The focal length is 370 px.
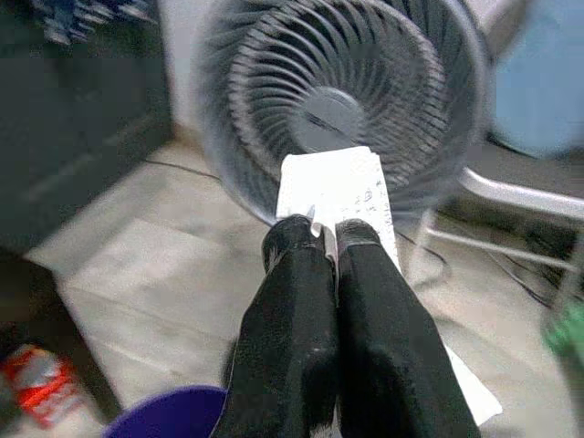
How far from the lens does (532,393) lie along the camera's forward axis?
0.829 m

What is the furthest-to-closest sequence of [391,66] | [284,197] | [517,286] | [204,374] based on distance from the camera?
[517,286]
[204,374]
[391,66]
[284,197]

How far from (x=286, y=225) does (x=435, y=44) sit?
259mm

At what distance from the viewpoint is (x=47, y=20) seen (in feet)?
2.534

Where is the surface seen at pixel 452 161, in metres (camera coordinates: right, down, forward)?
(0.140, -0.047, 0.320)

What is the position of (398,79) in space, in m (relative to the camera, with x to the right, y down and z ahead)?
(0.088, -0.111, 0.302)

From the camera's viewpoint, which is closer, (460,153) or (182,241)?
(460,153)

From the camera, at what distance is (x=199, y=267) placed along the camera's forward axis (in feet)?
3.323

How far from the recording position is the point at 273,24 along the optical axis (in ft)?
0.988

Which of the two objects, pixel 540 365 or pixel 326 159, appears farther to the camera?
pixel 540 365

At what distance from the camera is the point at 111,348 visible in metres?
0.836

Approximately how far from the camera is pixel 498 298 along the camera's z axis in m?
1.013

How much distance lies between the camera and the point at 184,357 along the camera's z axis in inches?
32.89

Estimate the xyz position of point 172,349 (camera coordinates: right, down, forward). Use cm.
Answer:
(-26.8, 30.4, 84.4)

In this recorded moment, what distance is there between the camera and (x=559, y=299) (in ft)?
3.093

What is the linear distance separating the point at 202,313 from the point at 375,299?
0.908 meters

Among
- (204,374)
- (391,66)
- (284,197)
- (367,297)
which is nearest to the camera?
(367,297)

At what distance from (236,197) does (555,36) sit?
0.872 metres

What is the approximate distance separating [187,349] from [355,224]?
84.1 cm

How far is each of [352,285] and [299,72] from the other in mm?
279

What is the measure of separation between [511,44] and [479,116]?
75.4 cm

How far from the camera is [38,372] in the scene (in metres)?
0.676

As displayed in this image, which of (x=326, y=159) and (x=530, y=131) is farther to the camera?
(x=530, y=131)
